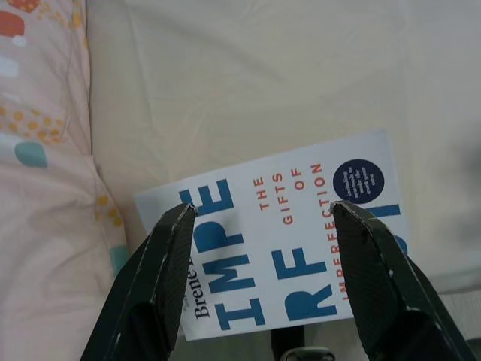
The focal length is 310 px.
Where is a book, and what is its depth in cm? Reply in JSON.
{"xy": [266, 267], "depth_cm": 25.2}
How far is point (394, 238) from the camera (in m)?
0.081
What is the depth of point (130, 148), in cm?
33.1
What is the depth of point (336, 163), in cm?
23.6
